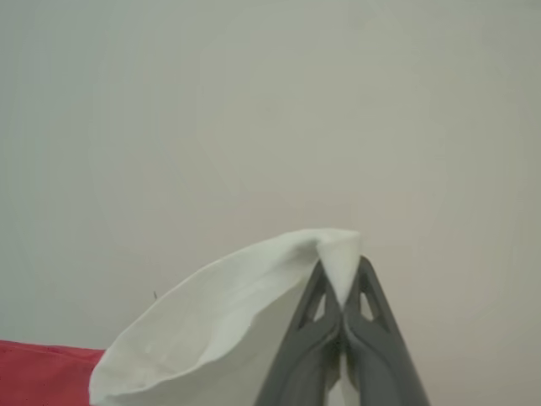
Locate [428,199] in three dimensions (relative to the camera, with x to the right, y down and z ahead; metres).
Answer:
(0.136, -0.003, 0.342)

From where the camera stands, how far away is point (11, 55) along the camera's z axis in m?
0.50

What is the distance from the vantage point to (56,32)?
47.6 cm

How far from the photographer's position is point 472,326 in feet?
1.11

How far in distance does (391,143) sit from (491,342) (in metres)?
0.20

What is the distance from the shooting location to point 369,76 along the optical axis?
0.35 m

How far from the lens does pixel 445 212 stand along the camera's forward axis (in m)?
0.34

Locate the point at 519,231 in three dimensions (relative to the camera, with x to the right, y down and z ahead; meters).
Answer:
(0.205, 0.023, 0.309)

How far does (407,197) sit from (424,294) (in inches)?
3.64

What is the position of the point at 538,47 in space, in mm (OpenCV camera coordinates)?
(203, -121, 287)

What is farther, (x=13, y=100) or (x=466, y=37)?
(x=13, y=100)

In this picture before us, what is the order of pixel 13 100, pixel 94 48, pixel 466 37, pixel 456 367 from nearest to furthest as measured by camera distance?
pixel 466 37
pixel 456 367
pixel 94 48
pixel 13 100

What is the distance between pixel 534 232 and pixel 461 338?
11.6 cm

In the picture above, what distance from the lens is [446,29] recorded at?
317mm

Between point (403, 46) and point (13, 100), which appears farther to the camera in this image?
point (13, 100)

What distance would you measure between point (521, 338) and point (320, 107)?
0.890 feet

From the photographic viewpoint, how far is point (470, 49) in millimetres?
310

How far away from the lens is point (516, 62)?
0.29 meters

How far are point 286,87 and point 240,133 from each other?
0.217 feet

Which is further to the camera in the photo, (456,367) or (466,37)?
(456,367)

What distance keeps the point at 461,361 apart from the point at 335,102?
26.3 centimetres

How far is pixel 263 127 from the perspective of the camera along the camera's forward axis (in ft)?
1.34

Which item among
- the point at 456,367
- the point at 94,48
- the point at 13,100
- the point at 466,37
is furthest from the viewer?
the point at 13,100
